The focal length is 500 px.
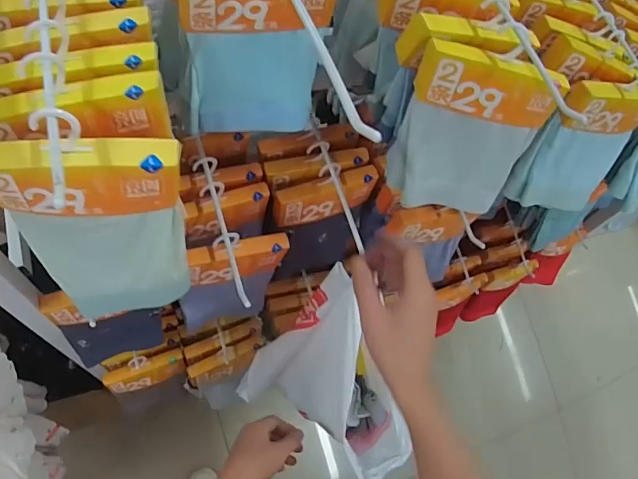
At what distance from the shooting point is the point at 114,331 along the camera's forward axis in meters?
0.590

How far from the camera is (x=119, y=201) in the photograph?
317mm

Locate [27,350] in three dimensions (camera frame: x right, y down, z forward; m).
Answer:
(-0.762, 0.275, 1.117)

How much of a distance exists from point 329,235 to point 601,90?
431mm

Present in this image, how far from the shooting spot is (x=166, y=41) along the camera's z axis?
45.5cm

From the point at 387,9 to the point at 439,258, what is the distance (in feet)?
1.352

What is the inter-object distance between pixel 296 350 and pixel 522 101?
0.469 meters

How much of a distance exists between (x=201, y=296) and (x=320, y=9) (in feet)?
1.253

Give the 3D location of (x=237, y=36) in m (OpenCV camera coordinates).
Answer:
(-0.065, -0.188, 0.426)

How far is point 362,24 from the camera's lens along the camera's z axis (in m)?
0.504

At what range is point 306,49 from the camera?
0.462m

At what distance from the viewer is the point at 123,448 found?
4.251 feet

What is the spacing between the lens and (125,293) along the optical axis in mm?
405

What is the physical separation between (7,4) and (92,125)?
15.3 cm

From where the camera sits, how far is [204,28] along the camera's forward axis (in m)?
0.406

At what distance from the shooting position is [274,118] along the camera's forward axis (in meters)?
0.508

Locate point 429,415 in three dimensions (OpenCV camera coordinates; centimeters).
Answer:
(10.3, 15.0, 41.5)
